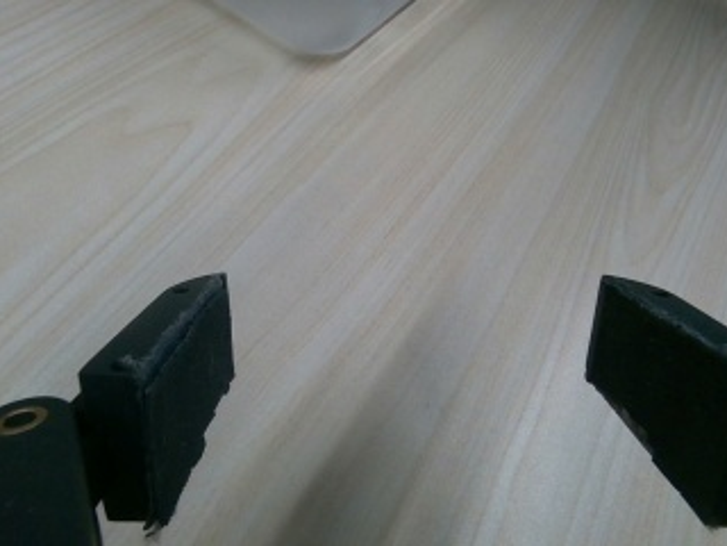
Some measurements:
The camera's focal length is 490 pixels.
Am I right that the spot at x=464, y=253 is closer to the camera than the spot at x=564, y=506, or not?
No.
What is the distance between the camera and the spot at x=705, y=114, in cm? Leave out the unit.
24.3
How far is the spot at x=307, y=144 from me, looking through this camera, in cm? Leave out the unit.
18.9
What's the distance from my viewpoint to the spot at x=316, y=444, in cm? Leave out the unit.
13.8
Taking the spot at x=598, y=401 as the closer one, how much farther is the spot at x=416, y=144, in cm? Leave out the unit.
4.0
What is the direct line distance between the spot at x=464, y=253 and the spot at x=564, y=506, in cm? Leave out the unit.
8.6
